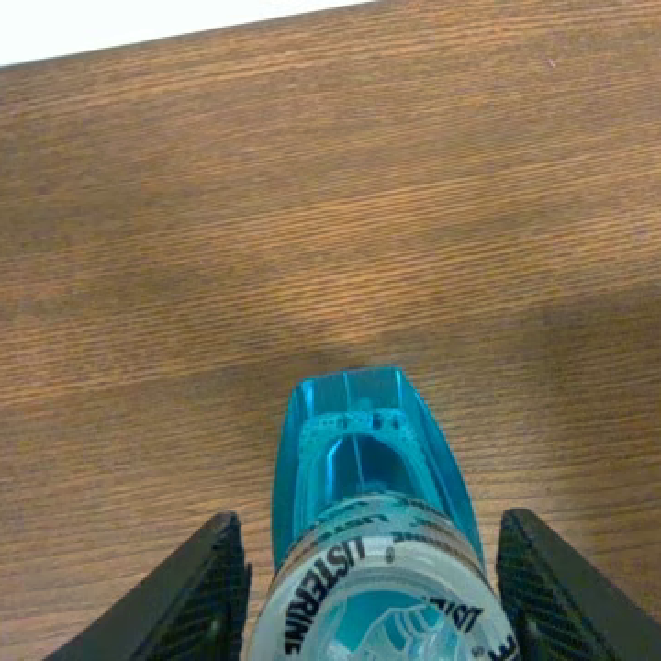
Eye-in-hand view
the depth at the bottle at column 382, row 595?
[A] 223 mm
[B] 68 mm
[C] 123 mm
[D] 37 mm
B
